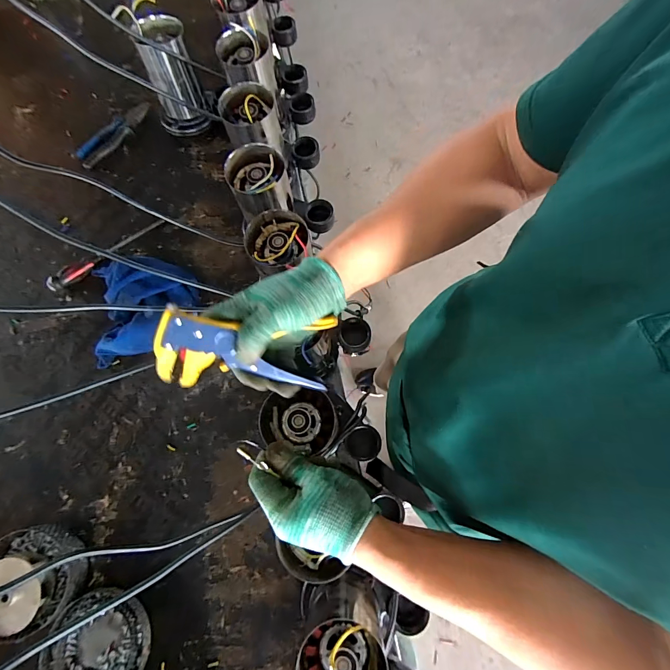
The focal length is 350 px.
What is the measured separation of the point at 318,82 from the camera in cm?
174.9

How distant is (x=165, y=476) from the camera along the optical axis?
1.872 feet

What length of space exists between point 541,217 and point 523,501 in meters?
0.201

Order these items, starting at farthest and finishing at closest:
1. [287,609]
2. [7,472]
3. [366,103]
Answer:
[366,103]
[7,472]
[287,609]

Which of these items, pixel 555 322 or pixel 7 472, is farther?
pixel 7 472

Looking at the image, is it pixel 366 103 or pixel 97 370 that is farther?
pixel 366 103

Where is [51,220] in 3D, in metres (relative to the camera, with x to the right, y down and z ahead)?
(-0.557, -0.225, 0.695)

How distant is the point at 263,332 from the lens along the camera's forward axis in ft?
1.030

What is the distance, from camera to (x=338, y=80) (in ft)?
5.659

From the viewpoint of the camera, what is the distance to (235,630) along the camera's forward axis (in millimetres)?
513

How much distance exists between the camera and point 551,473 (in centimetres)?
22.2

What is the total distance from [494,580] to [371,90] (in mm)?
2046

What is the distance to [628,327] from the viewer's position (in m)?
0.169

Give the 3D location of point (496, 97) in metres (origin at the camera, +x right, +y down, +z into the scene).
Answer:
(0.833, -1.225, 1.818)

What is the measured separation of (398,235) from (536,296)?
6.36 inches

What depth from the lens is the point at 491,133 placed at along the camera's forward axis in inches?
13.73

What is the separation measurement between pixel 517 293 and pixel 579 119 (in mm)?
136

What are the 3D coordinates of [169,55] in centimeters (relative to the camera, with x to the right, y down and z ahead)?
(-28.1, -47.6, 60.0)

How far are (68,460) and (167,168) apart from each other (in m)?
0.573

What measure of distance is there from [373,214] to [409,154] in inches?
61.35

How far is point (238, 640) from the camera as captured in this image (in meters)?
0.511

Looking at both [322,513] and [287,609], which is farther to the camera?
[287,609]

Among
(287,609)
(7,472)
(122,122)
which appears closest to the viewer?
(287,609)
